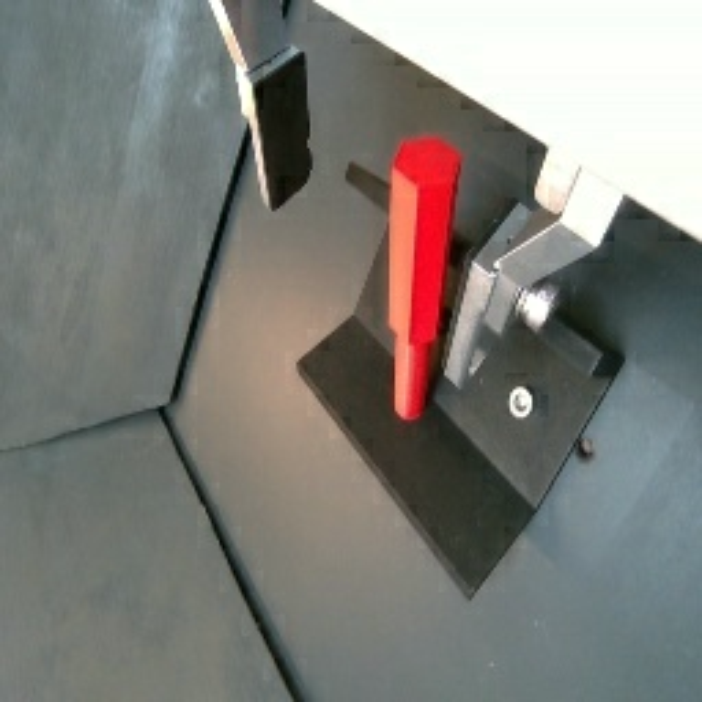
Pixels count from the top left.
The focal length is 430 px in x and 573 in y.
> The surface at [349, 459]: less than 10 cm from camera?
no
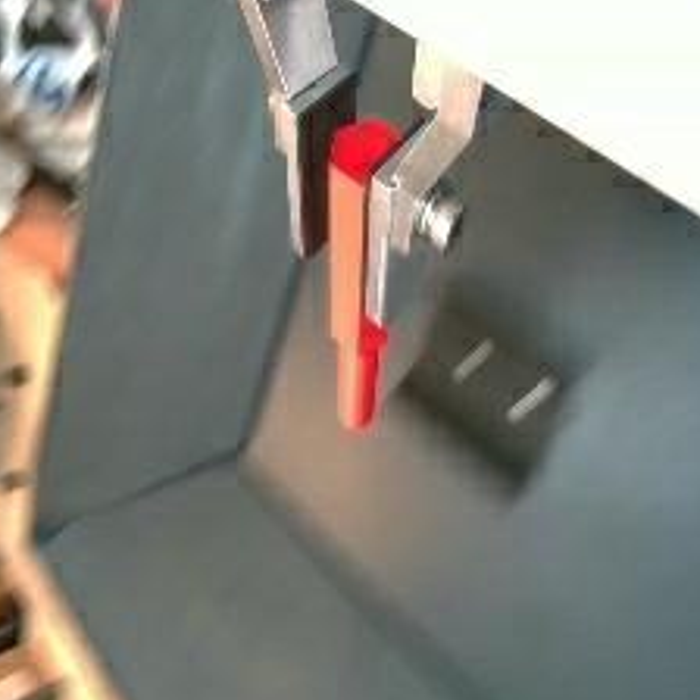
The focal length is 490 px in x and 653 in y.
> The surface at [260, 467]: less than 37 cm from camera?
no
